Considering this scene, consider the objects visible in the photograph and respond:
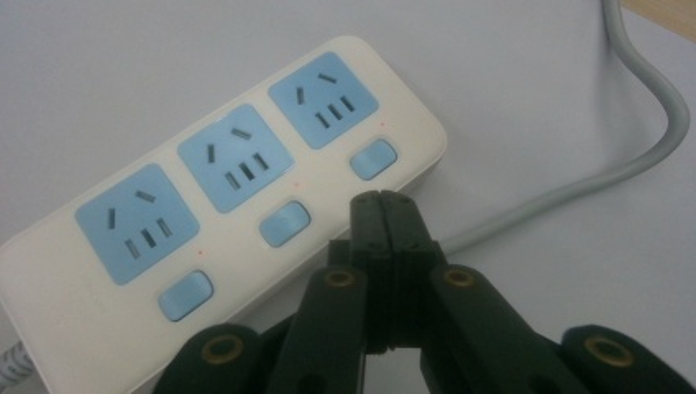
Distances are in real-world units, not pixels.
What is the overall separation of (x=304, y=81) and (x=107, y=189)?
8.6 centimetres

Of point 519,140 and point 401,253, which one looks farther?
point 519,140

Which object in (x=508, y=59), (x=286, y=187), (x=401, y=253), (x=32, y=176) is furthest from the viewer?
(x=508, y=59)

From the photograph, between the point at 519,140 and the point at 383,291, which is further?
the point at 519,140

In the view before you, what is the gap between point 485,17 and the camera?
198 mm

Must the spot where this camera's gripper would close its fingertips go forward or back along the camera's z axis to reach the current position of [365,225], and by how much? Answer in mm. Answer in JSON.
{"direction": "back", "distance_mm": 26}

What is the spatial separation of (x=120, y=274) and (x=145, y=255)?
10 millimetres

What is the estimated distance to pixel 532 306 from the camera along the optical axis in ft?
0.517

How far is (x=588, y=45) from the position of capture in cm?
19.6

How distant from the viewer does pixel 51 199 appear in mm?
159

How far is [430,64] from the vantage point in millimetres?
188

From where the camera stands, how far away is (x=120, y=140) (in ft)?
0.551

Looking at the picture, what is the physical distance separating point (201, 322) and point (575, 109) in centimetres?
20.1

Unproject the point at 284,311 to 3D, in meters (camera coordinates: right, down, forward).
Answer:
(-0.026, 0.048, 0.150)

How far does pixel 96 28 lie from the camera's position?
183 millimetres

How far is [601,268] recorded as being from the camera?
163 mm

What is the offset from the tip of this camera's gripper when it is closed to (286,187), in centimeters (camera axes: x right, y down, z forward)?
(-3.2, -1.0, 2.3)

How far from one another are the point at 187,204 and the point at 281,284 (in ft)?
0.149

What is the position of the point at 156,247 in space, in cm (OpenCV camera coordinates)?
(-6.8, 1.8, 12.7)

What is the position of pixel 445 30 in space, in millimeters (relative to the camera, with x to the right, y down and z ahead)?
(54, -91, 194)

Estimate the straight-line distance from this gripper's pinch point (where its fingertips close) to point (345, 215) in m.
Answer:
0.023

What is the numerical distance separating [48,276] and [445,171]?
0.538 ft

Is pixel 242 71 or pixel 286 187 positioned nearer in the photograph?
pixel 286 187

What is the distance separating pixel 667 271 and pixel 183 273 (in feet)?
0.690

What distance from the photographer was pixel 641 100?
188 mm

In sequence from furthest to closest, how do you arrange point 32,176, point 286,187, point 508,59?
point 508,59
point 32,176
point 286,187

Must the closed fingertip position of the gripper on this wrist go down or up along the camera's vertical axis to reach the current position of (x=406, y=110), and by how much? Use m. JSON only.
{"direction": "up", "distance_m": 0.042}
